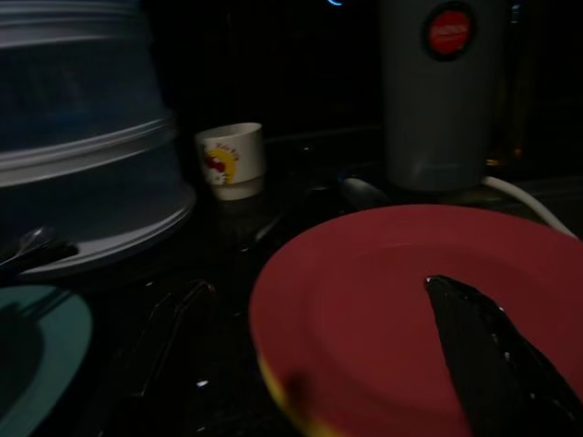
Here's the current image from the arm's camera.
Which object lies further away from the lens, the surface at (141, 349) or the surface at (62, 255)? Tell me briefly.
The surface at (62, 255) is more distant.
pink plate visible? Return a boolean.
True
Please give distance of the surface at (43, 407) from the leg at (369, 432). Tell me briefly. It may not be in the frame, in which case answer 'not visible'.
not visible
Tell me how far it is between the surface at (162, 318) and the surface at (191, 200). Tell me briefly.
I'd say 383 millimetres.
